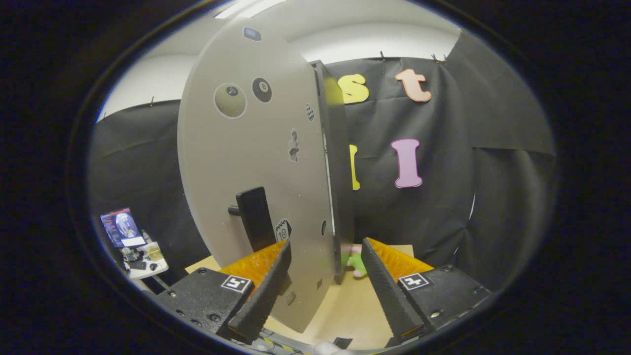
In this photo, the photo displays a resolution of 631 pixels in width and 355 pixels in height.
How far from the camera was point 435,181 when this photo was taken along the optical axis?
737 millimetres

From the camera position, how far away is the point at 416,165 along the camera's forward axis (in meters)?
0.767

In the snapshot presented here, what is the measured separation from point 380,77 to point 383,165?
0.660m

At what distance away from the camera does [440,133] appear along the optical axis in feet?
2.190

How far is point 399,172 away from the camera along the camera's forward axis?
0.824 m

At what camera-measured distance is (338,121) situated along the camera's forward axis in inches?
18.99

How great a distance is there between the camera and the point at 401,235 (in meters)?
0.874

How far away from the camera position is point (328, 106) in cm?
38.4

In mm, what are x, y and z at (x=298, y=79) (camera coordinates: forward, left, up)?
(272, 45, 243)

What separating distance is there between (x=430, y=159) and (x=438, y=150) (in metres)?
0.086

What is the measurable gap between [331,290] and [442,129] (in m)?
1.092

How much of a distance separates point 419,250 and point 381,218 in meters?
0.426

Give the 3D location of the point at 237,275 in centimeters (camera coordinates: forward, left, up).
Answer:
(7.9, 5.8, -7.8)

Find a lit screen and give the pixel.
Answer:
[121, 228]

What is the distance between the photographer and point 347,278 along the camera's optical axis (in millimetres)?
586

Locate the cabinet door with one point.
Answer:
(251, 163)

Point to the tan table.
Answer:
(345,301)
